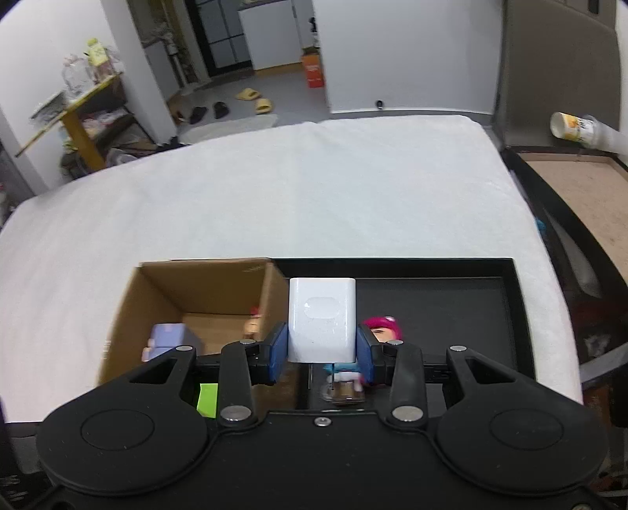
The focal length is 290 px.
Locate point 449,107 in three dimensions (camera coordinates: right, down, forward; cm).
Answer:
(62.7, -75.0, 120.3)

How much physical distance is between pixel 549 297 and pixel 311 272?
10.22 inches

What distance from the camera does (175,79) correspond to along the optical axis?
217.4 cm

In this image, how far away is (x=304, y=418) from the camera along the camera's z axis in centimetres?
5.7

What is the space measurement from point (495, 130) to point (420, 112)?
1.291ft

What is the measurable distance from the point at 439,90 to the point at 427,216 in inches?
46.58

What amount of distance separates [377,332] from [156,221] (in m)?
0.398

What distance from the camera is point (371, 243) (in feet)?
1.069

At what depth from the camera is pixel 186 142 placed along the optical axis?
1506 mm

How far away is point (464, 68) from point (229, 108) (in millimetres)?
1476

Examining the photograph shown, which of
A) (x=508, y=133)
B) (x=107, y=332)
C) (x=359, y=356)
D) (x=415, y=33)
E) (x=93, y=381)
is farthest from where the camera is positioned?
(x=415, y=33)

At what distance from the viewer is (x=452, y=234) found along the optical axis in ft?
1.030

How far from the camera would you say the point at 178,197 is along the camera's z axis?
0.457 m

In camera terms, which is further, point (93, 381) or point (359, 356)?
point (93, 381)

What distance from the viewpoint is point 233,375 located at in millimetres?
72

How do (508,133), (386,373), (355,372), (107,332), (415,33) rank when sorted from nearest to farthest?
(386,373) < (355,372) < (107,332) < (508,133) < (415,33)

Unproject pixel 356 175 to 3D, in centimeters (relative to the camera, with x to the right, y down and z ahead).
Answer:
(4.8, -12.0, 40.6)

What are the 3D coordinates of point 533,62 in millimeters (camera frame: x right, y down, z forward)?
(428, -398, 369)

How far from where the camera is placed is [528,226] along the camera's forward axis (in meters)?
0.300

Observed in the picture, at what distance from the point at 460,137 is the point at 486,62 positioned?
40.10 inches

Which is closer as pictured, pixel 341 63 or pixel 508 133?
pixel 508 133

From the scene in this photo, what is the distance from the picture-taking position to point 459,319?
0.249m
